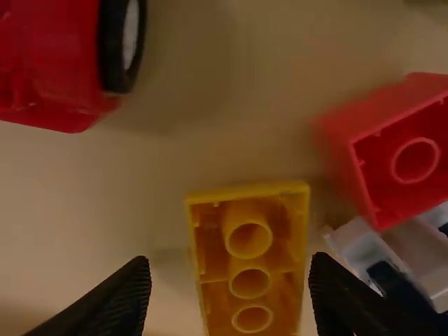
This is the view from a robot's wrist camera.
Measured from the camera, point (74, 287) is 4 inches away.
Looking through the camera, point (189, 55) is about 3 inches away.
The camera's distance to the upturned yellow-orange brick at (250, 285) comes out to 3 inches.
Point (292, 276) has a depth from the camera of 3 inches.
